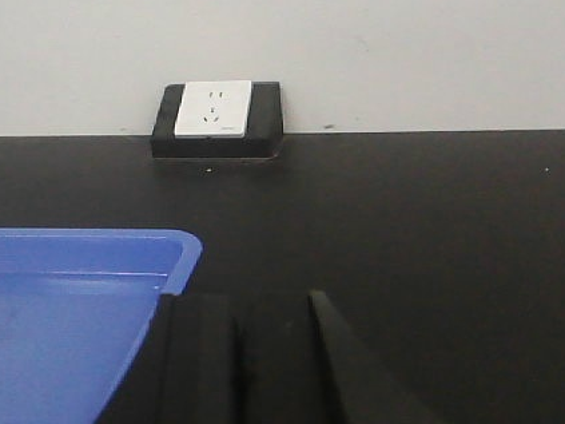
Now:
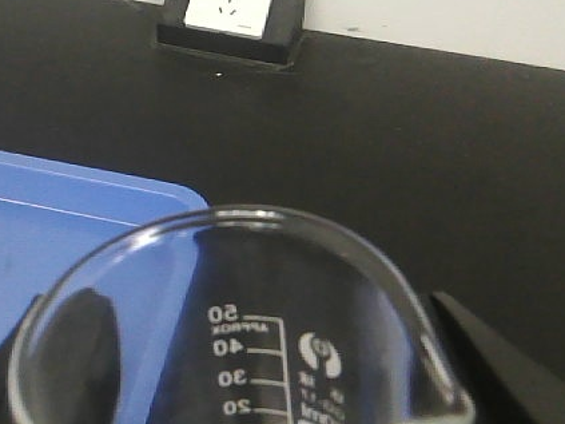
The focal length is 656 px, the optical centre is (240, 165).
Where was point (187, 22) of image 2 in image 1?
[176, 133]
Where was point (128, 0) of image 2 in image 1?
[127, 136]
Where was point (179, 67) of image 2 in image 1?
[173, 170]
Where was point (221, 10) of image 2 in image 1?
[205, 119]
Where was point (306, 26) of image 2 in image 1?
[286, 130]
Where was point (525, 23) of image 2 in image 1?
[481, 93]
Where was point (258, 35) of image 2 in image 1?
[240, 133]
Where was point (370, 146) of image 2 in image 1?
[355, 198]
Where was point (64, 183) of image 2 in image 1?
[67, 245]
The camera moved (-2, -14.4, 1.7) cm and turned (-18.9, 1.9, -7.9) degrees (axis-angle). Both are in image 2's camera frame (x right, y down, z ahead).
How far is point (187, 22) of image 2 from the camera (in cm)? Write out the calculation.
Same point in image 1: (176, 133)
Lens distortion: small
Corrected for the turn = (176, 133) rotated by (18.9, -1.9, 7.9) degrees = (169, -107)
Disparity in y = -107 − 22 = -129 px
Pixels from centre = -107 − 165 = -272 px
Depth = (focal length × move down − pixels from centre × move ahead) / disparity = (656 × (-14.4) − (-272) × 1.7) / (-129) = (-9446.4 − (-462.4)) / (-129) = -8984 / (-129) = 69.6 cm
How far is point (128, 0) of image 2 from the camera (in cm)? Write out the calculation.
Same point in image 1: (127, 136)
Lens distortion: small
Corrected for the turn = (127, 136) rotated by (18.9, -1.9, 7.9) degrees = (116, -112)
Disparity in y = -112 − 0 = -112 px
Pixels from centre = -112 − 165 = -277 px
Depth = (focal length × move down − pixels from centre × move ahead) / disparity = (656 × (-14.4) − (-277) × 1.7) / (-112) = (-9446.4 − (-470.9)) / (-112) = -8975.5 / (-112) = 80.1 cm
